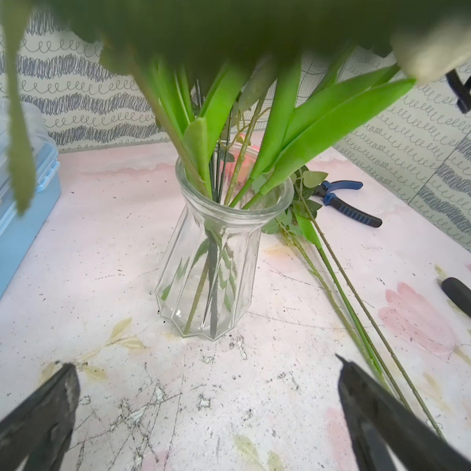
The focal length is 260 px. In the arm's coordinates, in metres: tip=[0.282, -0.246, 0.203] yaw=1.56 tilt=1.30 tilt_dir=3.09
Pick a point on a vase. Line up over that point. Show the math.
Vase: pixel (205, 287)
Where the gripper would land: (171, 468)
Error right in the picture ≈ 0.013 m
Error up in the picture ≈ 0.113 m
Picture right, in the arm's axes = (cos(yaw), sin(yaw)) = (cos(1.56), sin(1.56)) = (0.011, 1.000)
Picture up, in the arm's axes = (-sin(yaw), cos(yaw)) = (-1.000, 0.011)
Move = error right × picture right + error up × picture up = 0.013 × (0.011, 1.000) + 0.113 × (-1.000, 0.011) = (-0.113, 0.014) m
New position = tip + move = (0.282, -0.246) + (-0.113, 0.014) = (0.169, -0.232) m
Length of the move = √((-0.113)² + 0.014²) = 0.114 m
Already lined up (within 0.02 m)? 0.114 ≥ 0.02, so no
